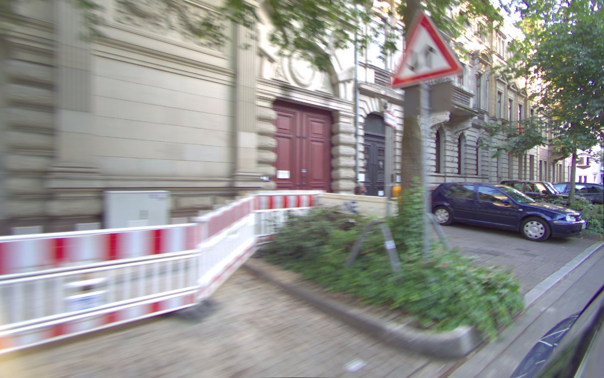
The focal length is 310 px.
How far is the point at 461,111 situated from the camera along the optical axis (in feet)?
51.8

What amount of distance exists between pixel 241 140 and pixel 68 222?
4179 mm

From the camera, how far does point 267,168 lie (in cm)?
900

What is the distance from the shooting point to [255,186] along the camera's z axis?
28.1ft

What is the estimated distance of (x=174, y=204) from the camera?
751 cm

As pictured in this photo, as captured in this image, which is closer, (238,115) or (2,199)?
(2,199)

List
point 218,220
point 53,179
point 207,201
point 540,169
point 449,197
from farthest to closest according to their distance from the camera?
point 540,169 > point 449,197 > point 207,201 > point 53,179 > point 218,220

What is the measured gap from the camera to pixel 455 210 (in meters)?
9.93

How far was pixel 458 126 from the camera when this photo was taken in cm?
1648

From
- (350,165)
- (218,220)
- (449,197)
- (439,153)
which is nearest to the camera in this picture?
(218,220)

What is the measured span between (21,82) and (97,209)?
8.33ft

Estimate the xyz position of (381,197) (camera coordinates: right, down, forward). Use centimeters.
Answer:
(150, 21, 564)

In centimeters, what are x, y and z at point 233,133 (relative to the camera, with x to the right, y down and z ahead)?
(-174, -134, 844)

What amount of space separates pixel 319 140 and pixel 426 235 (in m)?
4.70

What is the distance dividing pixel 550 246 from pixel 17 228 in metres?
11.3

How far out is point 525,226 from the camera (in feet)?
27.8

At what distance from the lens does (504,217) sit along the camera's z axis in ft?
29.0

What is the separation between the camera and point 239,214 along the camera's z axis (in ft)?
15.9

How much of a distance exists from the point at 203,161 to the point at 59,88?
10.3 feet

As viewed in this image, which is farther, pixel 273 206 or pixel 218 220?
pixel 273 206

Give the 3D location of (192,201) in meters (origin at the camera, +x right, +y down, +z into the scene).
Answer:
(-2.57, 0.36, 7.60)

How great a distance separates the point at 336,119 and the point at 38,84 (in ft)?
27.2

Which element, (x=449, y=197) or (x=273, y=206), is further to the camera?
(x=449, y=197)
